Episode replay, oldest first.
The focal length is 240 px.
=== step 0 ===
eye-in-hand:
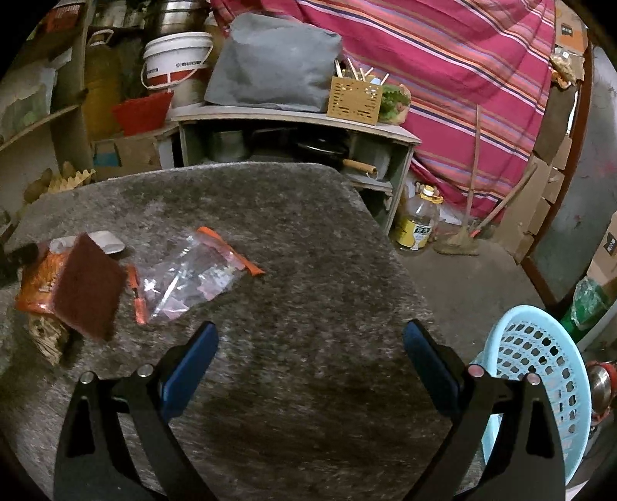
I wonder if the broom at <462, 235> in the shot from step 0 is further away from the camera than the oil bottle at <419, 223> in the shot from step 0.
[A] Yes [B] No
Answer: [A] Yes
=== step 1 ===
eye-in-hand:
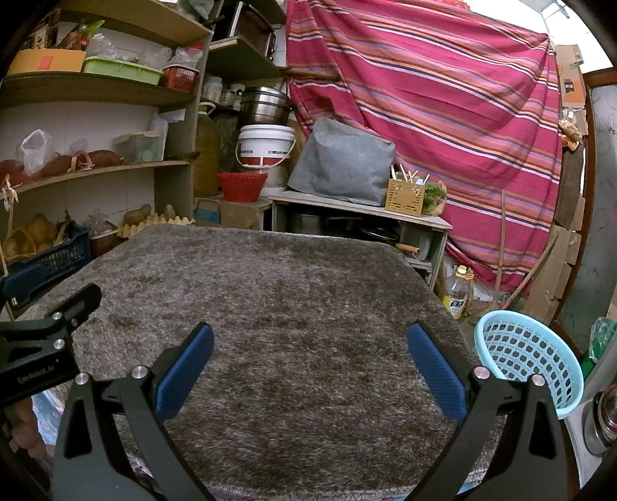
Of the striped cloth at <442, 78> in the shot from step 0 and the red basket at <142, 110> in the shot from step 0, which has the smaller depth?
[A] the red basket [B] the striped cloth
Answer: [A] the red basket
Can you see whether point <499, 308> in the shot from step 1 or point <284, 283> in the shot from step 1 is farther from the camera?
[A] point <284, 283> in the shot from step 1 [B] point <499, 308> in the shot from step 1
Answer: [B] point <499, 308> in the shot from step 1
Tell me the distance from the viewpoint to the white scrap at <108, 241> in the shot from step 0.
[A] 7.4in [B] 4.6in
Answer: [A] 7.4in
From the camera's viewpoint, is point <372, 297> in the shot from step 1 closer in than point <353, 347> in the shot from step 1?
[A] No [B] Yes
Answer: [A] No
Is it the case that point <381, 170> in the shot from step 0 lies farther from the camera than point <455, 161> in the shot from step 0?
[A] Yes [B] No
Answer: [B] No
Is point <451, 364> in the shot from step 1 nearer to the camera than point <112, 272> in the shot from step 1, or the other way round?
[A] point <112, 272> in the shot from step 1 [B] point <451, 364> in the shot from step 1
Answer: [B] point <451, 364> in the shot from step 1
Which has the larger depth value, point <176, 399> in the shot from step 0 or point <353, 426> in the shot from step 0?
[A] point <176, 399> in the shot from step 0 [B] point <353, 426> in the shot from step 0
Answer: [B] point <353, 426> in the shot from step 0
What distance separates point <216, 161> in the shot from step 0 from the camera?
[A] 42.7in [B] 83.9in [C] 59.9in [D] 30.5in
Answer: [D] 30.5in
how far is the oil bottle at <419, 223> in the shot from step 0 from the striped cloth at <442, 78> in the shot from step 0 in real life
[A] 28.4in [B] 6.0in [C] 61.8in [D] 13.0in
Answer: [A] 28.4in
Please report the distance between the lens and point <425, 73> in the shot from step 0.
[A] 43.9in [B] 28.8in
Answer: [B] 28.8in
